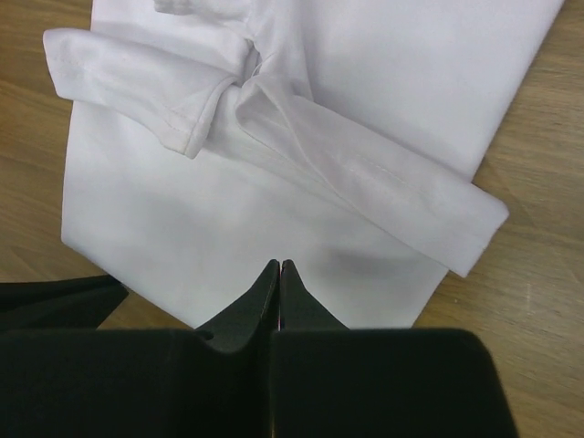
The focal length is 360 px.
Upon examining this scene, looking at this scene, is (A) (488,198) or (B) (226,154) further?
(B) (226,154)

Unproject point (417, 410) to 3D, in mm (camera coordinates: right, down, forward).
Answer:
(10, 16, 29)

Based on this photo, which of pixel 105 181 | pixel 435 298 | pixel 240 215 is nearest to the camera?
pixel 435 298

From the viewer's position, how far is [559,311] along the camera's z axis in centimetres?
14.8

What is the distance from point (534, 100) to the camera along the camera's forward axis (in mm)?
135

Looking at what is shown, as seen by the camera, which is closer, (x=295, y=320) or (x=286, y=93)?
(x=295, y=320)

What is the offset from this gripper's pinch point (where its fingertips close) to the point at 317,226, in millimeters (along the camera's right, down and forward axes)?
(17, -17, 25)

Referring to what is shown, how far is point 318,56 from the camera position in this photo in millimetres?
157

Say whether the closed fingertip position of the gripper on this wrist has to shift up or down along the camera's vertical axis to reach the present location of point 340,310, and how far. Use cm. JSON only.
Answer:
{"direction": "down", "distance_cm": 2.6}

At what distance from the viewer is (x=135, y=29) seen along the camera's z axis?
0.634ft

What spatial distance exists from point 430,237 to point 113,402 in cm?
11.8

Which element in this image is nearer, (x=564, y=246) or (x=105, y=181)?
(x=564, y=246)

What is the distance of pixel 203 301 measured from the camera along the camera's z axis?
21.2cm

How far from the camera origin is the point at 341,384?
1.21 inches

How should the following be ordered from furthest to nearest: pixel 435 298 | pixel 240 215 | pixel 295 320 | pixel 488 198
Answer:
pixel 240 215
pixel 435 298
pixel 488 198
pixel 295 320

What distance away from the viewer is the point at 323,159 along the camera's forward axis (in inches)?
5.35

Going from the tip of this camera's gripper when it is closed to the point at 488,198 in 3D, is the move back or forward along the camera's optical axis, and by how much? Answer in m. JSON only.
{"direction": "back", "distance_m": 0.025}

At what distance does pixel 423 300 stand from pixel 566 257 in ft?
0.193

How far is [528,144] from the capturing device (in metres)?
0.139

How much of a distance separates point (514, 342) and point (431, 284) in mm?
45

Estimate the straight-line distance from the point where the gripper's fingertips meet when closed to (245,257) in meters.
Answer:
0.051

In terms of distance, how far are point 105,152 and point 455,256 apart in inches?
7.89

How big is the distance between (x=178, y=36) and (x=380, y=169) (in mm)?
128

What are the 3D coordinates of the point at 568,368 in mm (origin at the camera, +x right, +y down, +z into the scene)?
(117, 63, 152)

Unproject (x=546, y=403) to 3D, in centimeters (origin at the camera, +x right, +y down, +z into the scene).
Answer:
(11.3, 8.2, 15.9)

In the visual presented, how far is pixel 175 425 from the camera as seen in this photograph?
3.3cm

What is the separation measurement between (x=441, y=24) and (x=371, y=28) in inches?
1.06
